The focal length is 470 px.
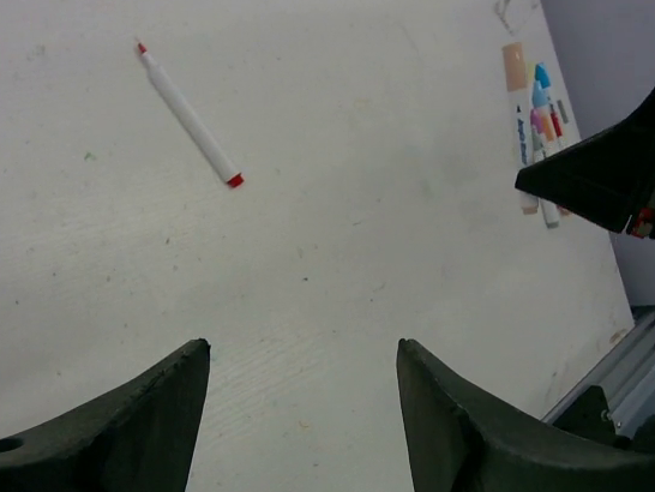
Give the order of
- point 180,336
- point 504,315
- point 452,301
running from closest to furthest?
point 180,336 → point 452,301 → point 504,315

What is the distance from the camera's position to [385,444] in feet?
1.26

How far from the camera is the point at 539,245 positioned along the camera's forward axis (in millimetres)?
534

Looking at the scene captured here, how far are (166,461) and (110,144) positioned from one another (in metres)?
0.25

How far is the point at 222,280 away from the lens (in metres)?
0.33

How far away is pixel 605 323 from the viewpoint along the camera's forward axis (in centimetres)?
59.2

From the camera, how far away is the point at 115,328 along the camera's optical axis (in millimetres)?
288

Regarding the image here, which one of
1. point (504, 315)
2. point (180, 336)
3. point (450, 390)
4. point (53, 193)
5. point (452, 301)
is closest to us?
point (450, 390)

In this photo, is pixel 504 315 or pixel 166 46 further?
pixel 504 315

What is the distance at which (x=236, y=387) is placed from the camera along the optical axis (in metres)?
0.32

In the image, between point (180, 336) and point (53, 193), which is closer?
point (53, 193)

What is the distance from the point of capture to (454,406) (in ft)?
0.29

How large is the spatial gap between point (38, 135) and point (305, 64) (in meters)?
0.21

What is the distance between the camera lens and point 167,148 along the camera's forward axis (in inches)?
12.64

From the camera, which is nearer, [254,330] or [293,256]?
[254,330]

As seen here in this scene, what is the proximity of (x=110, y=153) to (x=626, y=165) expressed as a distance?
0.32m

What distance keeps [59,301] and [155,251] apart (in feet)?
0.21

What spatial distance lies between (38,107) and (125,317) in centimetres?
13.6

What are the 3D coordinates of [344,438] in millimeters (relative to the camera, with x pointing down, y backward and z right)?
(153, -364, 14)

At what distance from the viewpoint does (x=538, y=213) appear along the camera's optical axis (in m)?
0.54

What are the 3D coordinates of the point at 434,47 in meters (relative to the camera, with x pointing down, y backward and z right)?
(-0.202, -0.482, 0.110)

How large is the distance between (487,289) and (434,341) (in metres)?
0.09

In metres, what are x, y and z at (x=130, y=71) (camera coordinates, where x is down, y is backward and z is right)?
(-0.115, -0.315, -0.131)
